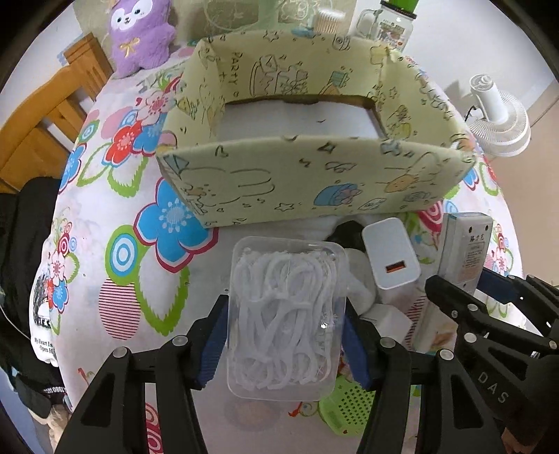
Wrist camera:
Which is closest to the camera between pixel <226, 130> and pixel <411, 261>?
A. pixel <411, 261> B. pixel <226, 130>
A
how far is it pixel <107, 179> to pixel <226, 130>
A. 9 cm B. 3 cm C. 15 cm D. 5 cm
C
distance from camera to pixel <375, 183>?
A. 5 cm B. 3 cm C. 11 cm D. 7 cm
C
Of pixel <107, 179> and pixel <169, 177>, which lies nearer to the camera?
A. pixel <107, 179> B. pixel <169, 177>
B
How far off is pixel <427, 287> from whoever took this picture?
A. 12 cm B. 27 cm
A
